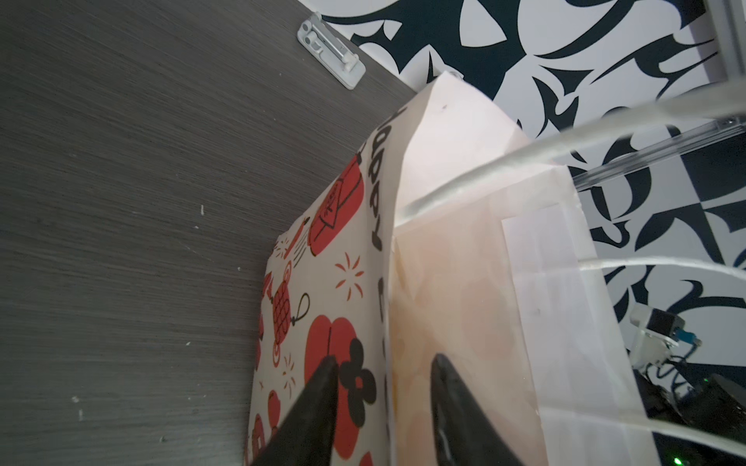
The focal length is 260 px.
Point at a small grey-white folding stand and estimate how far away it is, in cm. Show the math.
Location: (343, 63)
Opposite edges: (320, 62), (342, 43)
Size in the image = sqrt((342 - 320)**2 + (62 - 43)**2) = 29 px
Physical size ~ 4.7 cm
Depth = focal length * physical size / size in the image = 260 * 4.7 / 29 = 42.1 cm
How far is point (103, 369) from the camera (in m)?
0.200
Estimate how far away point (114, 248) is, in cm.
22.2
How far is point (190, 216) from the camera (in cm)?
26.0
